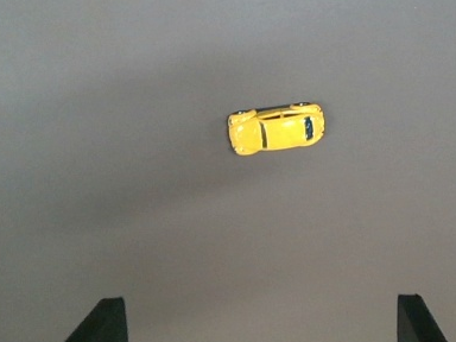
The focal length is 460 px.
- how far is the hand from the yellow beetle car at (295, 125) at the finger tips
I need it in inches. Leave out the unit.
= 14
